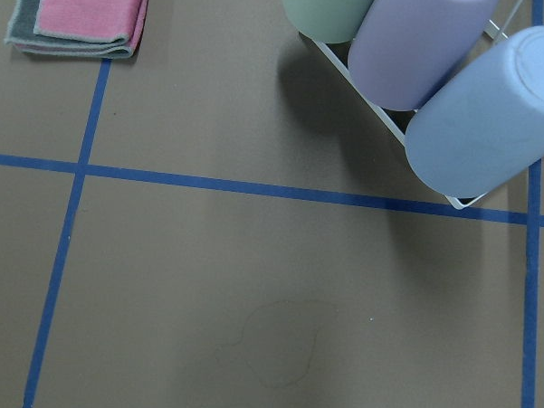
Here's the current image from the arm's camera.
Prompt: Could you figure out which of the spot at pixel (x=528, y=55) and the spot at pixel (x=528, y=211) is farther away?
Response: the spot at pixel (x=528, y=211)

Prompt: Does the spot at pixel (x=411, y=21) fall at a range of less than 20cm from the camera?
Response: no

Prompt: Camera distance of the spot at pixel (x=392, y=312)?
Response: 34.7cm

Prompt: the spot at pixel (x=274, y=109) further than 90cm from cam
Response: no

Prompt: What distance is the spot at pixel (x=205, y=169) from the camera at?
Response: 38.2cm

